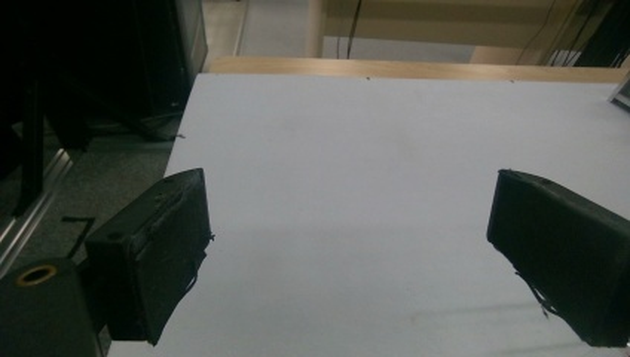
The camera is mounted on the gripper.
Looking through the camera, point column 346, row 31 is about 1.5 metres away.
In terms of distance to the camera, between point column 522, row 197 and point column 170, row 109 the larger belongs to point column 170, row 109.
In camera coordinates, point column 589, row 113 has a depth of 0.4 metres.
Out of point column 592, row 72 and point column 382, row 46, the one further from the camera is point column 382, row 46.
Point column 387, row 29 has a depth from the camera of 1.5 metres.
